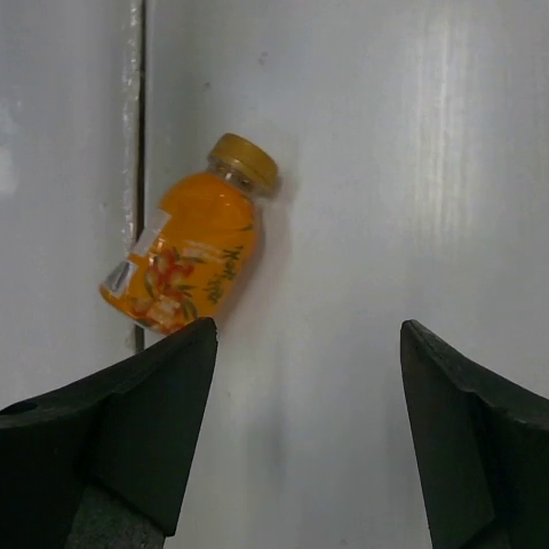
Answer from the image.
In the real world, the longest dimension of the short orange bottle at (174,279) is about 4.7 in.
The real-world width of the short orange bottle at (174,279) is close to 2.2 in.
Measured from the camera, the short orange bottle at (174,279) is 9.3 in away.
